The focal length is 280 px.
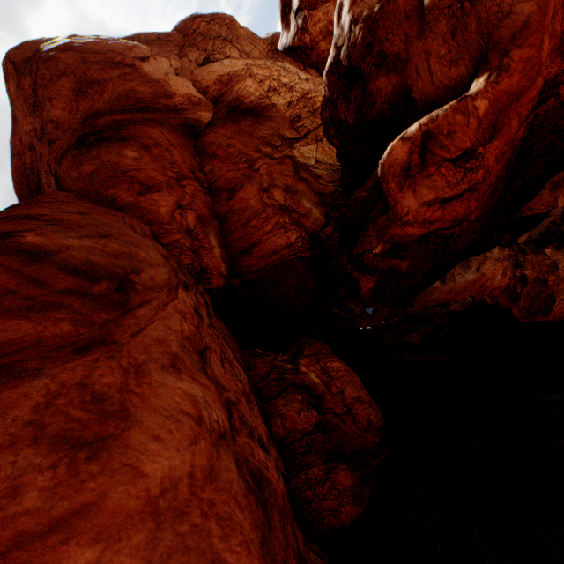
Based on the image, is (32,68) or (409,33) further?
(32,68)

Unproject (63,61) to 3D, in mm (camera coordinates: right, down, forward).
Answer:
(-13056, -13161, 16812)

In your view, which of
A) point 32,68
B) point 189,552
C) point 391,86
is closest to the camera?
point 189,552

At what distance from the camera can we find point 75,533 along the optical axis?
206 inches

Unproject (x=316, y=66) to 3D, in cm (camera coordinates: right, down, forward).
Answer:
(305, -1887, 2470)

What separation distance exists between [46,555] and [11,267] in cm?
681

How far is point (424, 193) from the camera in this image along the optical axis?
9188 mm

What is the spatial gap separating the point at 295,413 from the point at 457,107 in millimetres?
12493

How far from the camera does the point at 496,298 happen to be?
12758 millimetres

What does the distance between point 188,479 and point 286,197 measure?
1363 cm

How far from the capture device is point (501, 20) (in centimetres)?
693

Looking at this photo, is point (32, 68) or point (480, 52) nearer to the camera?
point (480, 52)

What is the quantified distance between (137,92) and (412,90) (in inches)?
583

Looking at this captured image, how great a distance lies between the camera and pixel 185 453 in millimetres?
6879

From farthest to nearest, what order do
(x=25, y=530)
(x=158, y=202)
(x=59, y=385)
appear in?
(x=158, y=202) > (x=59, y=385) > (x=25, y=530)

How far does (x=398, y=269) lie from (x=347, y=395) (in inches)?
245

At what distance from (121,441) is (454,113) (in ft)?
38.8

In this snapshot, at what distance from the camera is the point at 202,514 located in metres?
6.44

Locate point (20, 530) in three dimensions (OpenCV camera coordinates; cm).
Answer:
(-457, 436, 493)

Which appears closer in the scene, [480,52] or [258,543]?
[258,543]

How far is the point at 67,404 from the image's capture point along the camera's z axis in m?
6.55

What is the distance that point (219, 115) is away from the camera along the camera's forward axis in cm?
1672

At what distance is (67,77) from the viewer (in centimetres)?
1591
